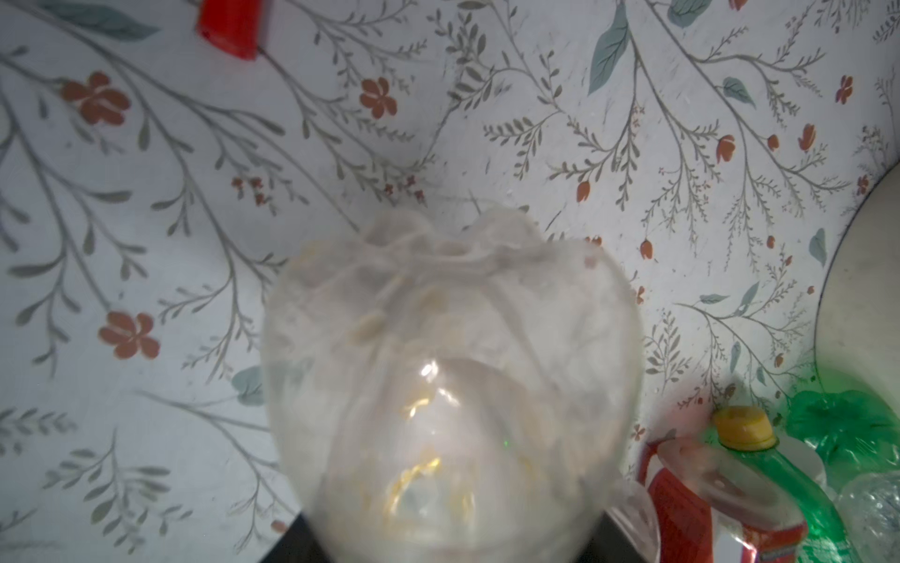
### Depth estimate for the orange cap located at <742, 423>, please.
21.6 cm

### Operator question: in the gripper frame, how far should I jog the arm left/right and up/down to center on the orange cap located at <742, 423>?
right by 20.2 cm; down by 9.0 cm

